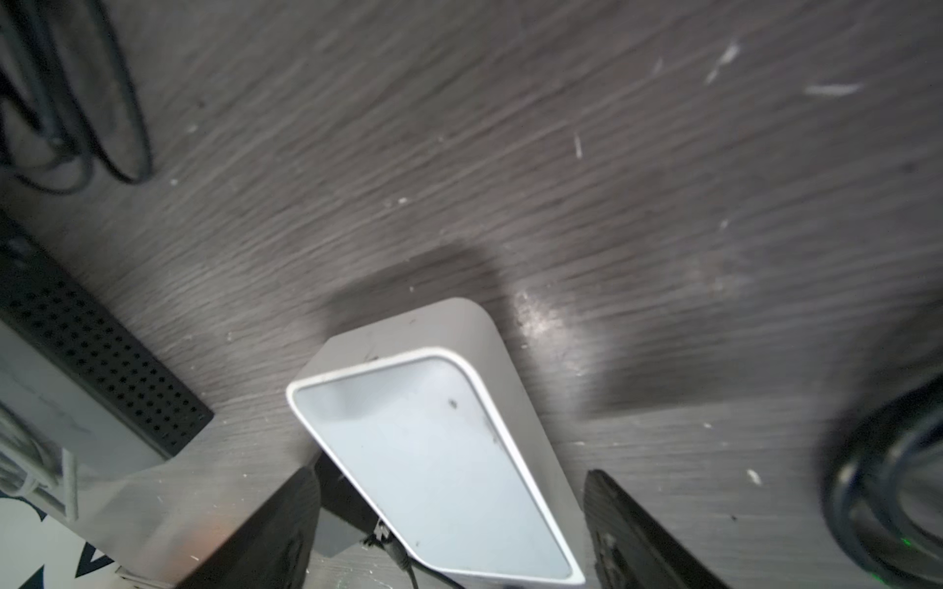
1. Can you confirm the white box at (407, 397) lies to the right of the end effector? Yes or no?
No
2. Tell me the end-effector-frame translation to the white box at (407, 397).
1.1 cm to the left, 2.5 cm up and 0.7 cm forward
